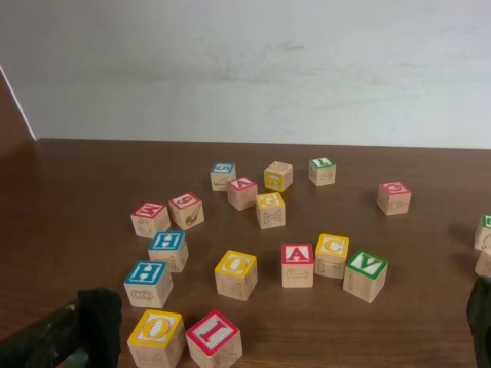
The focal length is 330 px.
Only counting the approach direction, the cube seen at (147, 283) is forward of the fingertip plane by 0.150 meters.
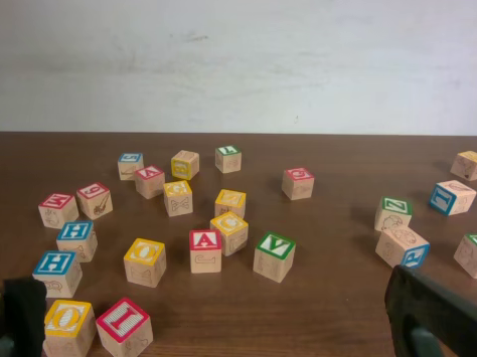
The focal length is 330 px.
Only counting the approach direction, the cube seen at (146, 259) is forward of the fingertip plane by 0.162 meters.
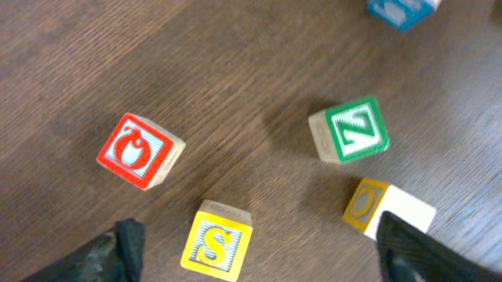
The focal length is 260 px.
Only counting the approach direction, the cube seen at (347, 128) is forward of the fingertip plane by 0.055 meters.
